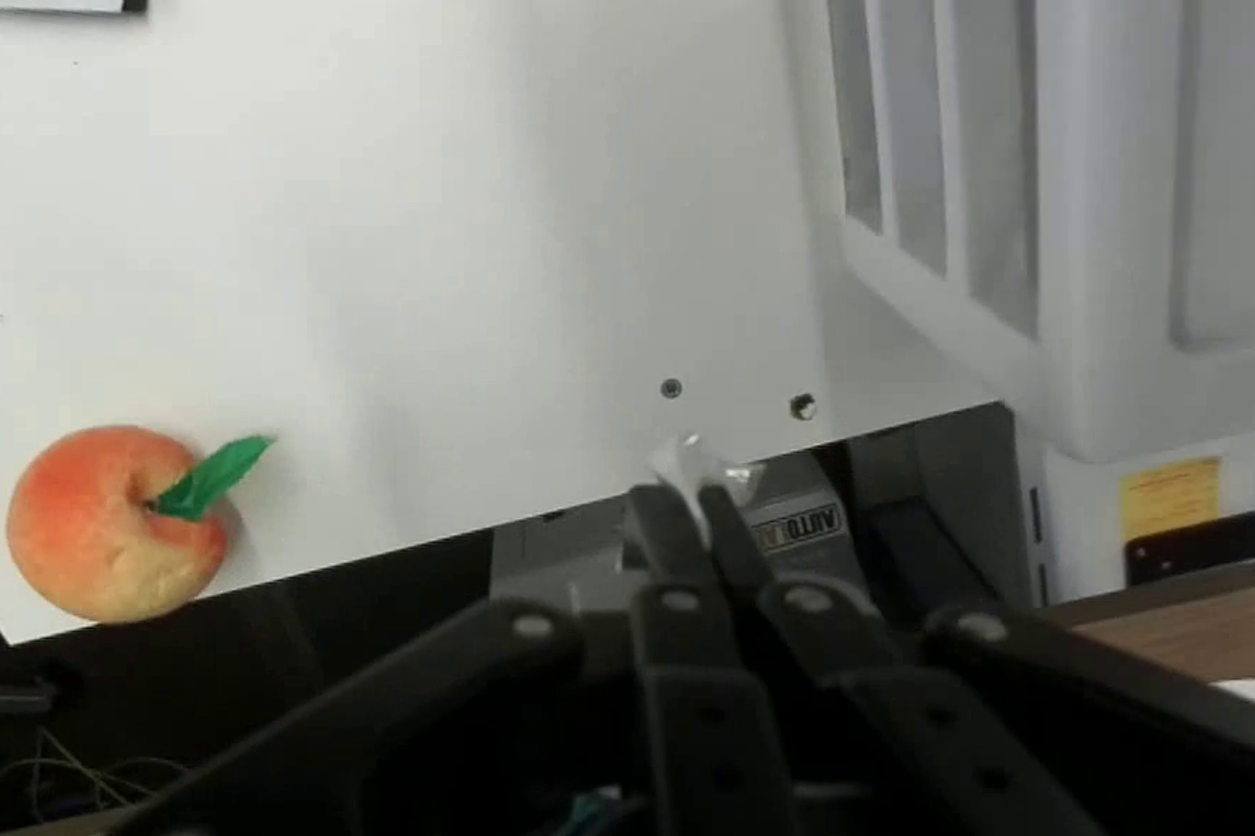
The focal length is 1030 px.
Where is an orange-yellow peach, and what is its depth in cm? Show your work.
Position in the image: (109, 558)
Endpoints: (73, 434), (147, 617)
Apparent size = √((147 - 73)² + (617 - 434)²) = 197 px
Real size ≈ 7.2 cm
Distance from the camera = focal length · real size / apparent size = 1030 · 7.2 / 197 = 37.6 cm
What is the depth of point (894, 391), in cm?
38.4
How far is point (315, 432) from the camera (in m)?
0.405
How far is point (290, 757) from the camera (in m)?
0.096
